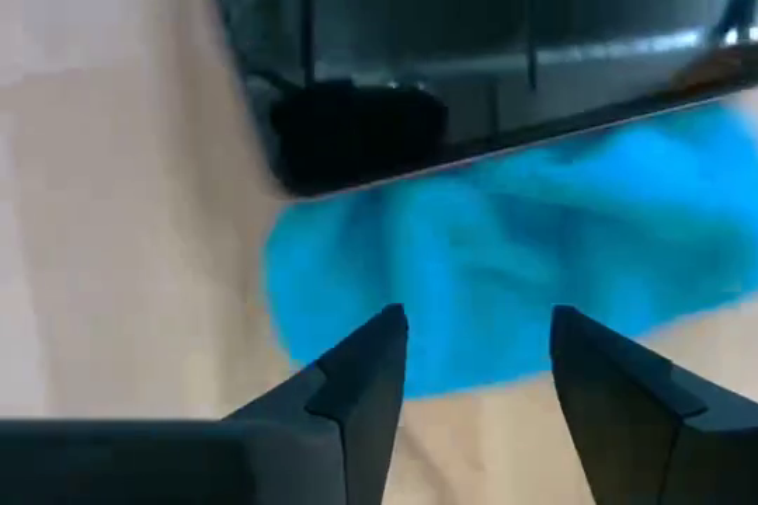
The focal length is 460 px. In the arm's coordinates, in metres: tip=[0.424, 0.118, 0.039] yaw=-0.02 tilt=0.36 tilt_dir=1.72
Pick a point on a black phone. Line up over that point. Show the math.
Black phone: at (400, 89)
Spot straight below the gripper: (488, 313)
Gap right in the picture ≈ -0.026 m
Gap up in the picture ≈ 0.067 m
Picture right, in the arm's axes = (cos(yaw), sin(yaw)) = (cos(-0.02), sin(-0.02)) = (1.000, -0.020)
Picture up, in the arm's axes = (-sin(yaw), cos(yaw)) = (0.020, 1.000)
Move = gap right × picture right + gap up × picture up = -0.026 × (1.000, -0.020) + 0.067 × (0.020, 1.000) = (-0.025, 0.068) m
New position = tip + move = (0.424, 0.118) + (-0.025, 0.068) = (0.399, 0.186) m
Length of the move = √((-0.025)² + 0.068²) = 0.072 m
Lined up to begin with (within 0.02 m)? 0.072 ≥ 0.02, so no
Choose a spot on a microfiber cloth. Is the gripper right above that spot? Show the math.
Microfiber cloth: at (619, 223)
Spot straight below the gripper: (488, 313)
Gap right in the picture ≈ 0.039 m
Gap up in the picture ≈ 0.028 m
Picture right, in the arm's axes = (cos(yaw), sin(yaw)) = (cos(-0.02), sin(-0.02)) = (1.000, -0.020)
Picture up, in the arm's axes = (-sin(yaw), cos(yaw)) = (0.020, 1.000)
Move = gap right × picture right + gap up × picture up = 0.039 × (1.000, -0.020) + 0.028 × (0.020, 1.000) = (0.040, 0.027) m
New position = tip + move = (0.424, 0.118) + (0.040, 0.027) = (0.464, 0.145) m
Length of the move = √(0.040² + 0.027²) = 0.048 m
Lined up (within 0.02 m)? 0.048 ≥ 0.02, so no
